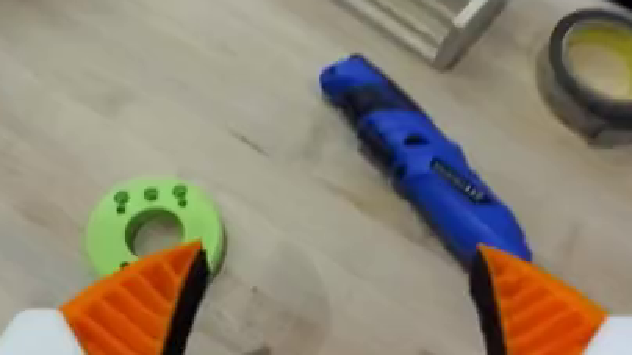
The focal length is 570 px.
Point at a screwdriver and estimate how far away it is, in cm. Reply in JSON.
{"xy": [416, 158], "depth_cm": 39.9}
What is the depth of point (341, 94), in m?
0.43
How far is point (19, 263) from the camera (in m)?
0.38
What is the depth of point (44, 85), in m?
0.43
